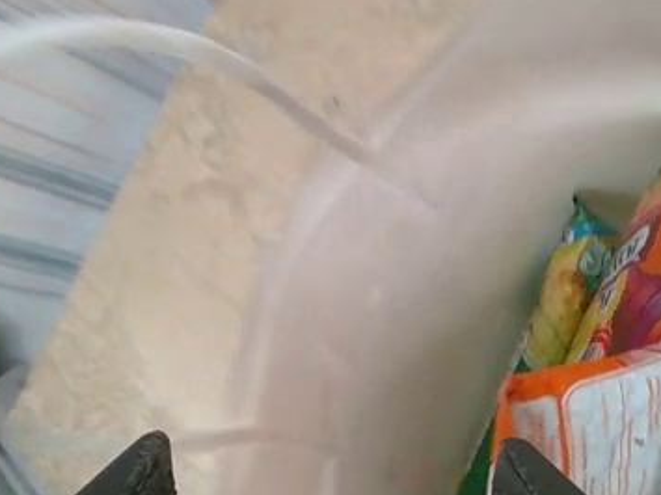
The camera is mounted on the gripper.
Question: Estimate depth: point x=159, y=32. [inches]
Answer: I'd say 25.4 in.

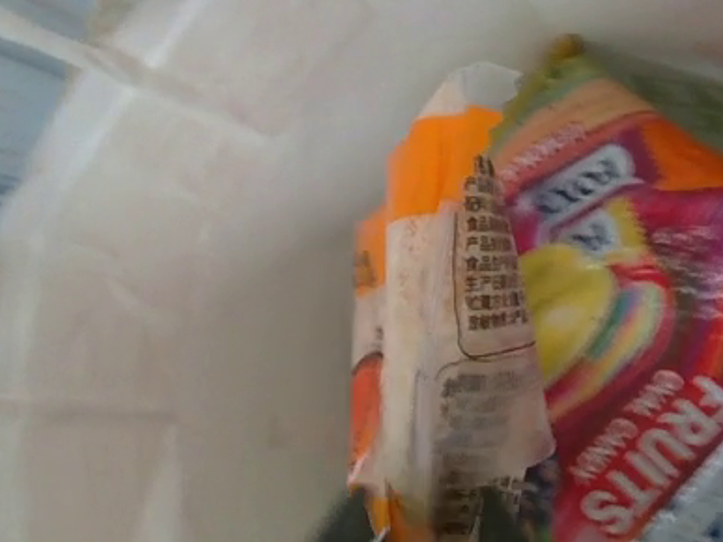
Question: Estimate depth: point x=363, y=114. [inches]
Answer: I'd say 7.5 in.

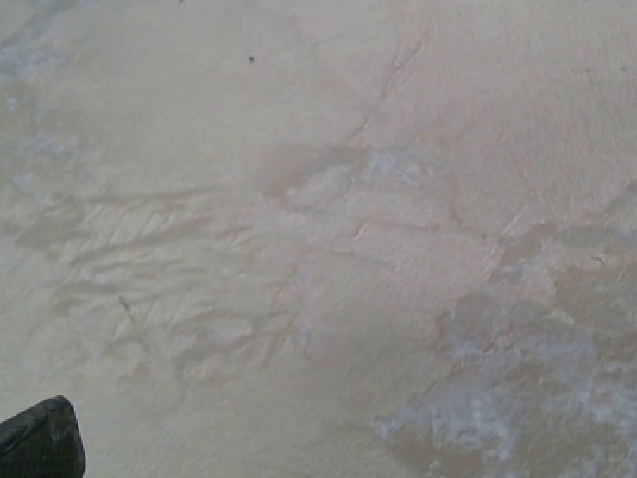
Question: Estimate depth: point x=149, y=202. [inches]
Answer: I'd say 8.3 in.

